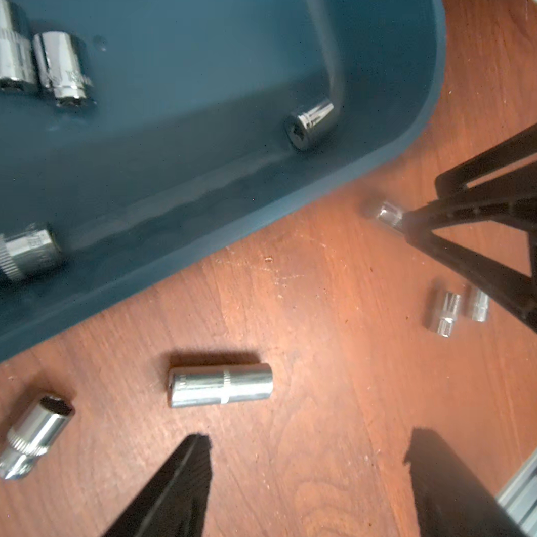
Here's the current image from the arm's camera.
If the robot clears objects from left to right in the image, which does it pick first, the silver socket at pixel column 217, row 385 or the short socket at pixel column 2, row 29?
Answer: the short socket
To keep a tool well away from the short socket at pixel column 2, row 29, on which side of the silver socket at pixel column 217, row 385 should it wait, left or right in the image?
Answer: right
